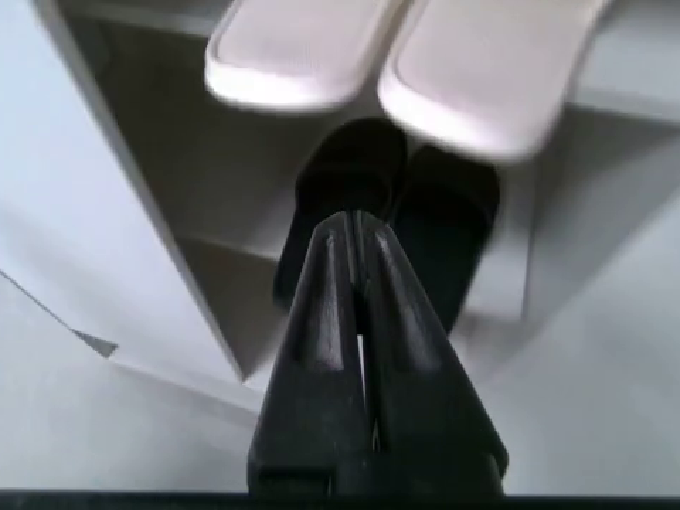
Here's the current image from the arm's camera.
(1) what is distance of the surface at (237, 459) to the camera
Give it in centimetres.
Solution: 63.5 cm or so.
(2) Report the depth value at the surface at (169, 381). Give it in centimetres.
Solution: Its depth is about 68.9 cm.
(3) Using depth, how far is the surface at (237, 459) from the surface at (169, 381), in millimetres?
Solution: Straight line: 158 mm.
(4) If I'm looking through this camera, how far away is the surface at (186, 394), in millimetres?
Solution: The depth is 689 mm.
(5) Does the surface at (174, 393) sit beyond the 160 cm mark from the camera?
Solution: No.
